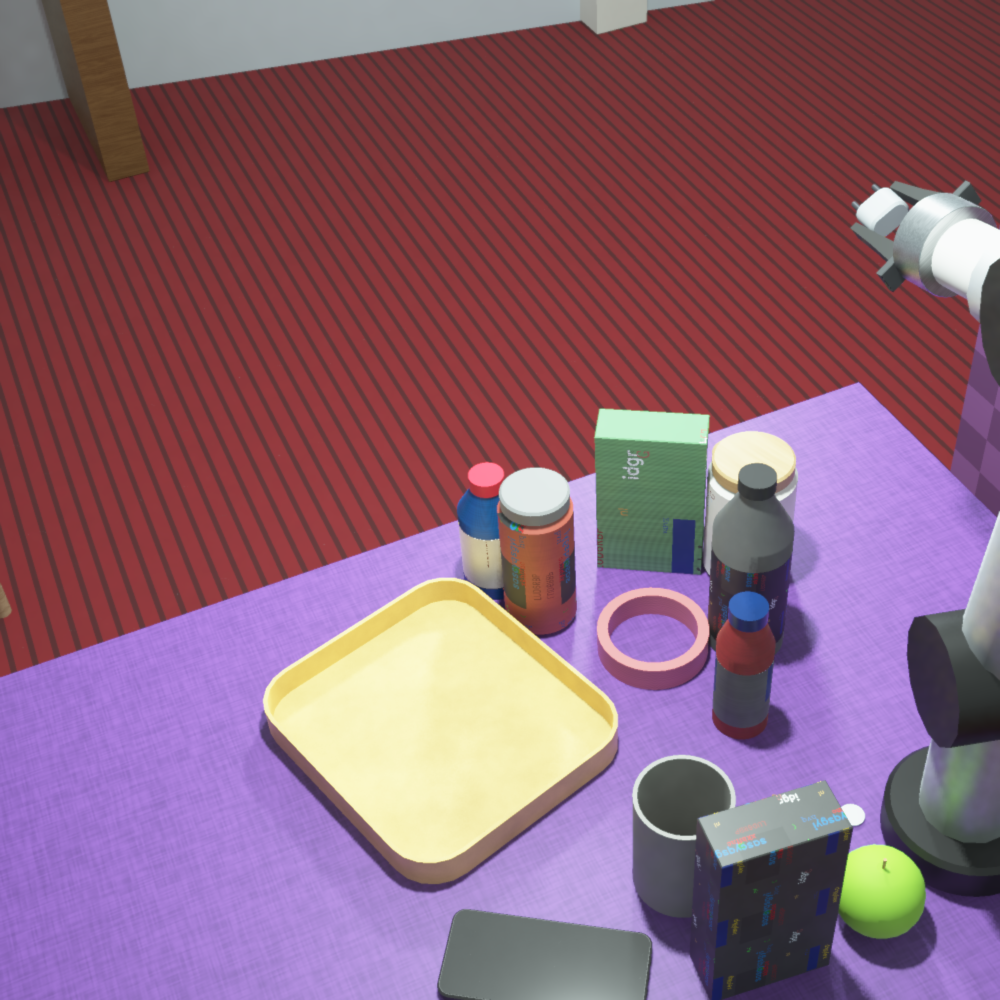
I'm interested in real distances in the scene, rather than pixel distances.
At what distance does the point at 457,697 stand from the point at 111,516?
1532 millimetres

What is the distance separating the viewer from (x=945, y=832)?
3.513ft

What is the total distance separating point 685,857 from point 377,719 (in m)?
0.310

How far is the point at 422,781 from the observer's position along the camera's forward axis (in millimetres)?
1174

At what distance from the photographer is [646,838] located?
1030mm

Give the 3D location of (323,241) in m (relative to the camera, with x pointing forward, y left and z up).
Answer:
(3.220, 0.384, 0.562)

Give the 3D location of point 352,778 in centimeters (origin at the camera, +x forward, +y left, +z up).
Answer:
(118.0, 11.7, -22.2)

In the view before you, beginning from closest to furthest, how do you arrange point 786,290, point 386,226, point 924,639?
1. point 924,639
2. point 786,290
3. point 386,226

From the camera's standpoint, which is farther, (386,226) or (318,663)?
(386,226)

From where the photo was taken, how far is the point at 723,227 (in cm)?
316.9

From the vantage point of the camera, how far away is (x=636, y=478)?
1.256m

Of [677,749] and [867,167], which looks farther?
[867,167]

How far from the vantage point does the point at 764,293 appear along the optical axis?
9.798 feet

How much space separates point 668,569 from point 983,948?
0.423 metres

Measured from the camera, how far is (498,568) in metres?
1.290

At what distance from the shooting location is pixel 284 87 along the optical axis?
3749 millimetres

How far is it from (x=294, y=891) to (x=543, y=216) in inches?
91.80
